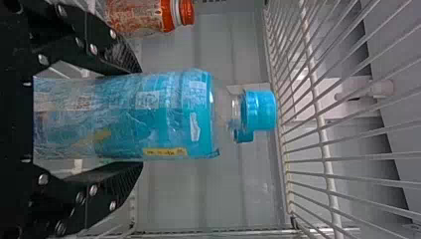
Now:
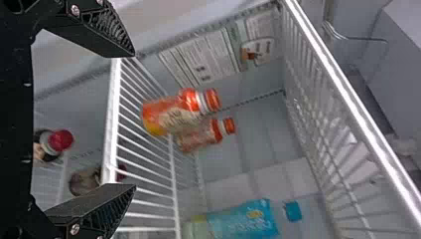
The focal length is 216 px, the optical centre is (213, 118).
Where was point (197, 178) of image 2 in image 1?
hidden
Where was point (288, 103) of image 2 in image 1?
[266, 13]
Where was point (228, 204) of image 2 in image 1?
hidden
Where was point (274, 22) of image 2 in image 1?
out of view
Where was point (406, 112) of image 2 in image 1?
[399, 47]
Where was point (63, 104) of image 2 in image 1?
out of view
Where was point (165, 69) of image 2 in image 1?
out of view
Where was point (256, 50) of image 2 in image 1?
out of view
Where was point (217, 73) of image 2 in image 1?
out of view
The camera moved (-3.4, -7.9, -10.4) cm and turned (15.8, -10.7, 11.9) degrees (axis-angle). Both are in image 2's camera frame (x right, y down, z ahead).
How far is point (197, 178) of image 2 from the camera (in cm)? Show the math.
In image 1: hidden, so can't triangulate
Depth ≈ 56.5 cm
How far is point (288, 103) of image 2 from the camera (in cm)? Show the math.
In image 1: (266, 13)
Lens distortion: small
Without the rotation = (266, 13) rotated by (-15.8, 10.7, -11.9) degrees = (287, 64)
Shift in y = 64 - 103 = -39 px
Pixels from centre = 64 - 118 = -54 px
Depth = (focal length × move down - pixels from centre × move ahead) / shift = (216 × (-7.9) - (-54) × (-10.4)) / (-39) = (-1706.4 - 561.6) / (-39) = -2268 / (-39) = 58.2 cm
